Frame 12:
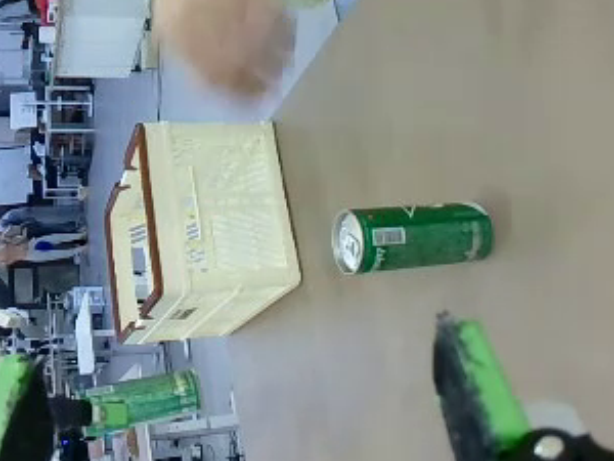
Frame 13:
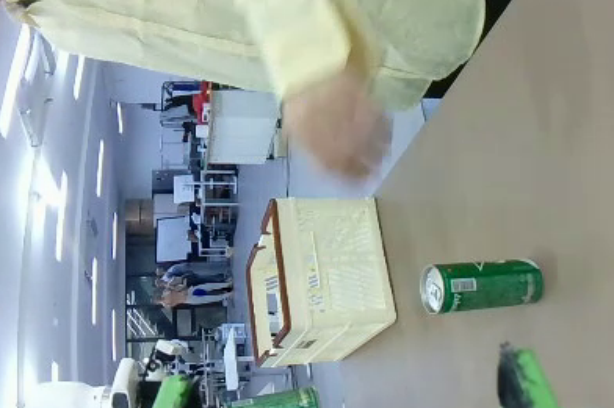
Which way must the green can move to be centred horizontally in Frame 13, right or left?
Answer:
left
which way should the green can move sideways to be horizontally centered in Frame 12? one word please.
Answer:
left
